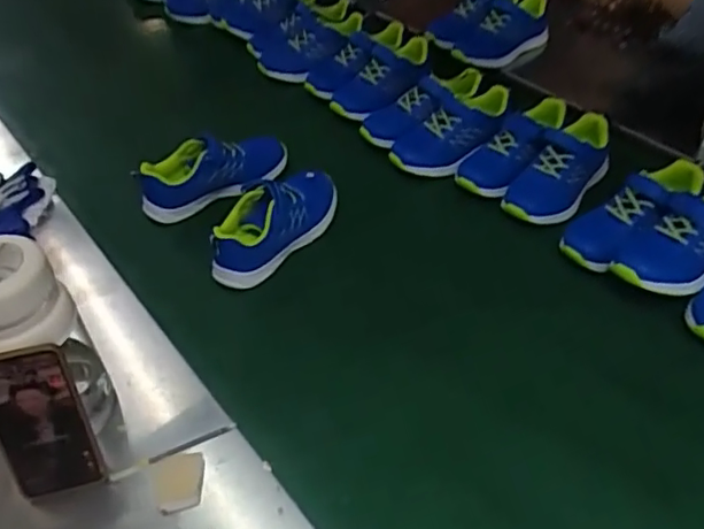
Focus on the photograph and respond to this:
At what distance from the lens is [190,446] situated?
0.657 meters

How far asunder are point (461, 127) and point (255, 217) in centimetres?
35.1

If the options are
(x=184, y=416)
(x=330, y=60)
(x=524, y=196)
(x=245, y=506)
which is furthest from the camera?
(x=330, y=60)

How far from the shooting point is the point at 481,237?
88.1 centimetres

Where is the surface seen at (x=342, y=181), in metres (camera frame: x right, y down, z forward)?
(-0.015, -0.133, 1.030)

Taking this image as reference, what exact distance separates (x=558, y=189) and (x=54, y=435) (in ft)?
2.277

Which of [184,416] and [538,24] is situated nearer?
[184,416]

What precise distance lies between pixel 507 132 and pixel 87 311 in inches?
24.54

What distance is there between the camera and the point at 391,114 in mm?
1047

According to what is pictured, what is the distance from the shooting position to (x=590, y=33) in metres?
1.335

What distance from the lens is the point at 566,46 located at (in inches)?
54.12

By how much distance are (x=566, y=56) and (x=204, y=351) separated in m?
1.003

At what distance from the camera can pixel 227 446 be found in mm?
651

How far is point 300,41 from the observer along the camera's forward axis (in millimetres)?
1209

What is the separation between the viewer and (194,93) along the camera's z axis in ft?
4.824

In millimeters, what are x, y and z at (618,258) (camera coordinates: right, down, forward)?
(324, -8, 783)

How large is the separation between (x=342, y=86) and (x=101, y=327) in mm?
592

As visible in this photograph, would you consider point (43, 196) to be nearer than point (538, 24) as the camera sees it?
Yes

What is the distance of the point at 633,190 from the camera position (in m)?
0.842

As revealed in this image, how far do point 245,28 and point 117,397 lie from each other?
837mm

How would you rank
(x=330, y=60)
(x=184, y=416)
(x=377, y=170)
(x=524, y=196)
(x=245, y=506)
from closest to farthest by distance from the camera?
(x=245, y=506)
(x=184, y=416)
(x=524, y=196)
(x=377, y=170)
(x=330, y=60)

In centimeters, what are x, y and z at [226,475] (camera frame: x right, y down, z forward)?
(-12.2, 20.6, 62.7)
